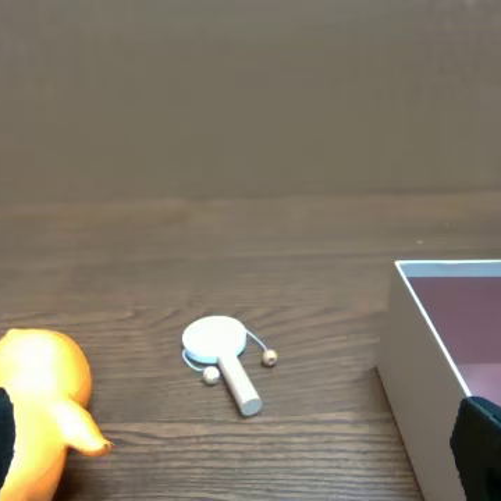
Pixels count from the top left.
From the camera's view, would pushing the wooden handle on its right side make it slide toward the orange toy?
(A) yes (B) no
(A)
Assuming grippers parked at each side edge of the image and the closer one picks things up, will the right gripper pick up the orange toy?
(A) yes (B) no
(B)
